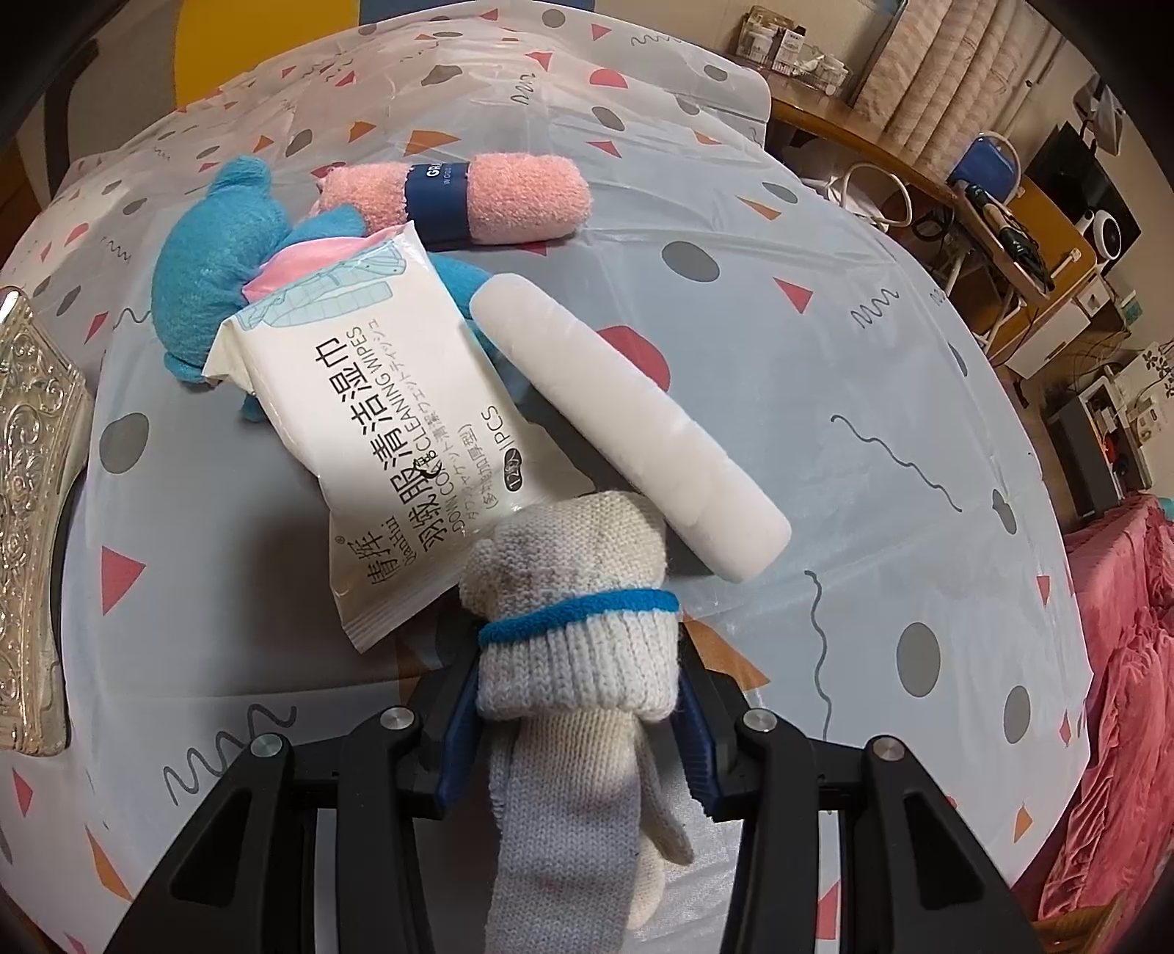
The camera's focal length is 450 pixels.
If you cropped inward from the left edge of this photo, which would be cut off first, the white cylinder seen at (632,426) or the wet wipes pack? The wet wipes pack
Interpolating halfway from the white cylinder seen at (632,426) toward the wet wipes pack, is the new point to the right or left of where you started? Left
